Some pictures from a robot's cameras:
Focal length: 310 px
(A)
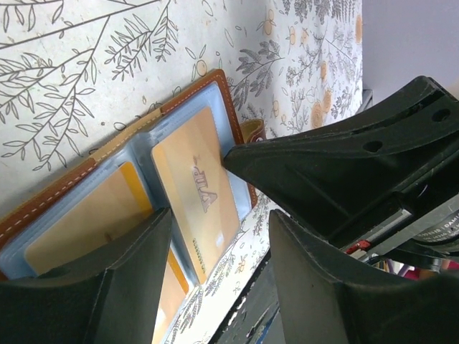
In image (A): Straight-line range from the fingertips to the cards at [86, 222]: 6.1cm.
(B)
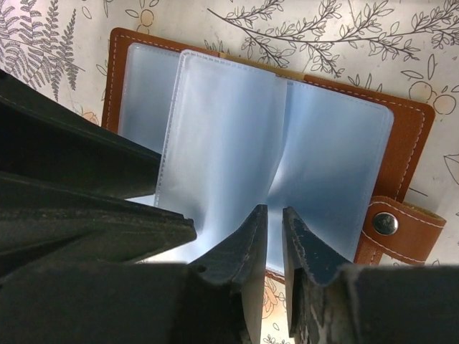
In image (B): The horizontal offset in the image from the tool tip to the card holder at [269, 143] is 0.2cm to the left.
